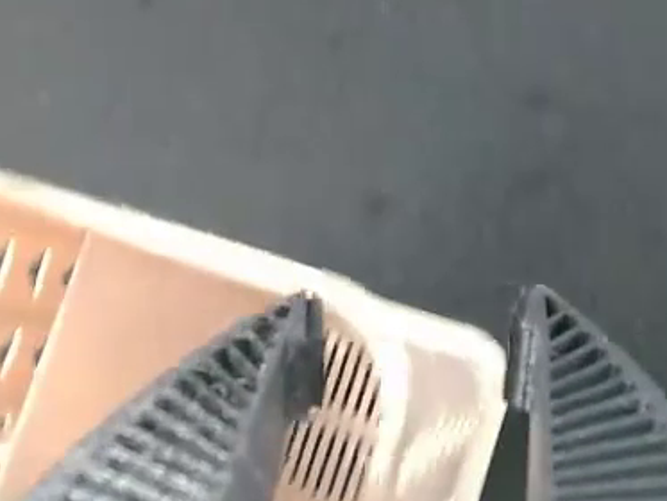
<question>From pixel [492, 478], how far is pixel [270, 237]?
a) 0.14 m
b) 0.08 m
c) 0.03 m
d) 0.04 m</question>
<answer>a)</answer>
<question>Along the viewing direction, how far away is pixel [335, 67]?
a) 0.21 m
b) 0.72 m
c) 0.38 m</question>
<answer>c)</answer>
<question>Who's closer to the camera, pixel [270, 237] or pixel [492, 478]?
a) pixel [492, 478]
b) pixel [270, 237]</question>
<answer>a)</answer>
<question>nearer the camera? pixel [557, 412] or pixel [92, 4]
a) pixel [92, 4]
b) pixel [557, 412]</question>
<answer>b)</answer>
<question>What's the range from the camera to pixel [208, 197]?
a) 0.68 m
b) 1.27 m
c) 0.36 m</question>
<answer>c)</answer>
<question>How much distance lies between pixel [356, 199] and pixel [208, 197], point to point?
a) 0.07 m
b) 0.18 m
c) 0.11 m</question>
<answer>a)</answer>
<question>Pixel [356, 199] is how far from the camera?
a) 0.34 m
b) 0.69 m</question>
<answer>a)</answer>
